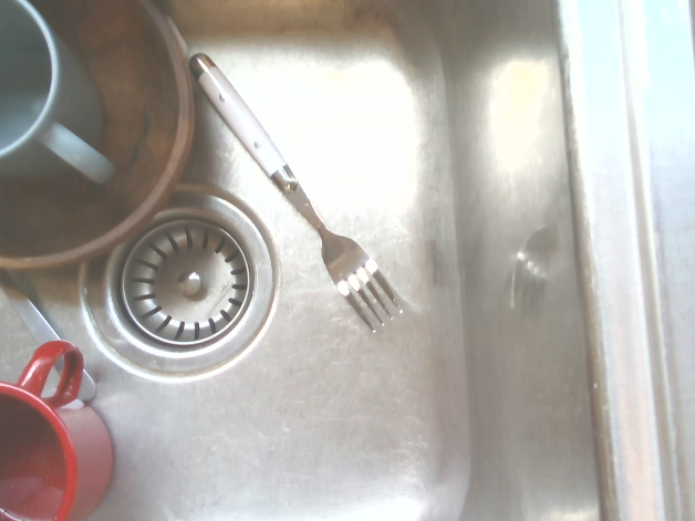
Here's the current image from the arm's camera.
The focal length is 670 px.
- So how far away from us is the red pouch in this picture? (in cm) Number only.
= not in frame
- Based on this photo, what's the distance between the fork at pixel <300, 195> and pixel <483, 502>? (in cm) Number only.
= 20.7
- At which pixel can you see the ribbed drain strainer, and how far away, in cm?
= <186, 283>, 42.1 cm
